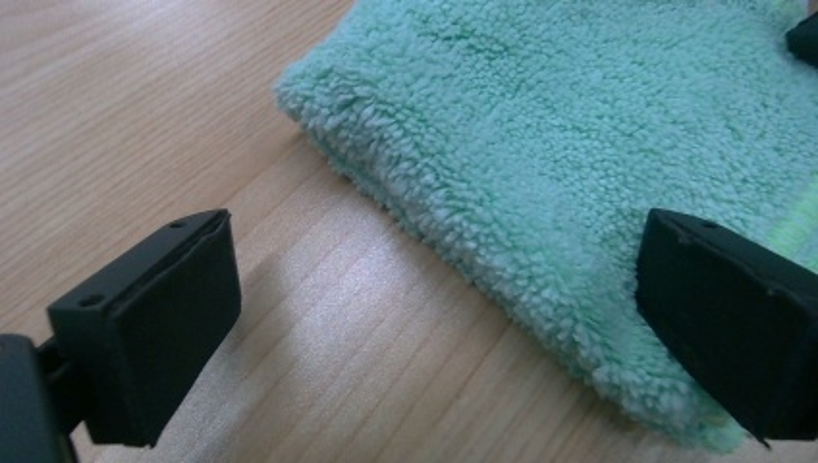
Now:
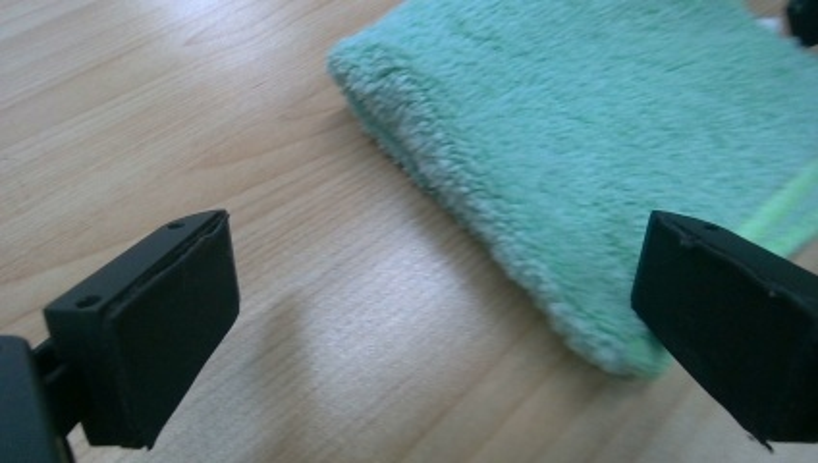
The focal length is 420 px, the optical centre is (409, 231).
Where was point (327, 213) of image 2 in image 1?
[138, 45]
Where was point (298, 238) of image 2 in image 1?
[109, 68]
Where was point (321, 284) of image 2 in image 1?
[130, 103]
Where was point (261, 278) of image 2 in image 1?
[71, 104]
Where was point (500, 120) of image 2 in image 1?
moved
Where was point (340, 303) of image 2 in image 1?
[147, 117]
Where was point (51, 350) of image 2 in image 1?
on the gripper
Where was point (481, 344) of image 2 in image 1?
[278, 136]
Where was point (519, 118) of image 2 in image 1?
moved
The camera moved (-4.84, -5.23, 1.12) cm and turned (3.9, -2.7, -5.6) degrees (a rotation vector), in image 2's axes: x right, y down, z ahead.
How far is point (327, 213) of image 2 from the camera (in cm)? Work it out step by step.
In image 1: (138, 45)
Lens distortion: small
Without the rotation = (138, 45) rotated by (-3.9, 2.7, 5.6) degrees = (189, 60)
Disparity in y = 60 - 213 = -153 px
Pixels from centre = 60 - 231 = -171 px
Depth = (focal length * move down - pixels from centre * move ahead) / disparity = (420 * (-5.23) - (-171) * 1.12) / (-153) = (-2196.6 - (-191.52)) / (-153) = -2005.08 / (-153) = 13.1 cm
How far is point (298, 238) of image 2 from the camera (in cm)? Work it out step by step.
In image 1: (109, 68)
Lens distortion: small
Without the rotation = (109, 68) rotated by (-3.9, 2.7, 5.6) degrees = (160, 79)
Disparity in y = 79 - 238 = -159 px
Pixels from centre = 79 - 231 = -152 px
Depth = (focal length * move down - pixels from centre * move ahead) / disparity = (420 * (-5.23) - (-152) * 1.12) / (-159) = (-2196.6 - (-170.24)) / (-159) = -2026.36 / (-159) = 12.7 cm
